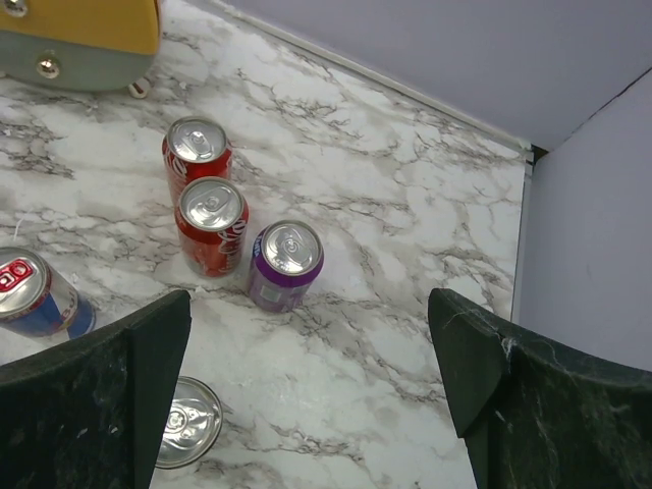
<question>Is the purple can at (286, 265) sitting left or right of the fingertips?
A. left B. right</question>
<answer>A. left</answer>
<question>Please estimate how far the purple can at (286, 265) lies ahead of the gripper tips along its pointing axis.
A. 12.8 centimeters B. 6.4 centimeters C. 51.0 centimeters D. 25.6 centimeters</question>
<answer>A. 12.8 centimeters</answer>
